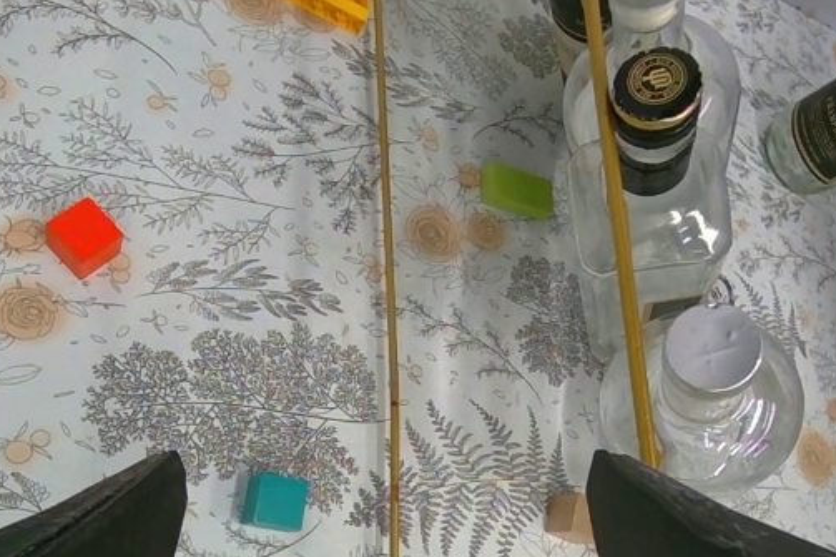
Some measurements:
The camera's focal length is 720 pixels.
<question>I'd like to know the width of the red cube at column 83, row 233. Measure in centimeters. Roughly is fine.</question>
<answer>About 3 centimeters</answer>
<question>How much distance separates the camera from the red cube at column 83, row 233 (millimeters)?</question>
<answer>About 338 millimeters</answer>
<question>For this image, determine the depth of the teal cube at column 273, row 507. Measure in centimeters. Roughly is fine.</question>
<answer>About 35 centimeters</answer>
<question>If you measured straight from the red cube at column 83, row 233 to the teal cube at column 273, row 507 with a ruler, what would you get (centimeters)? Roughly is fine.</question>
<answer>About 16 centimeters</answer>
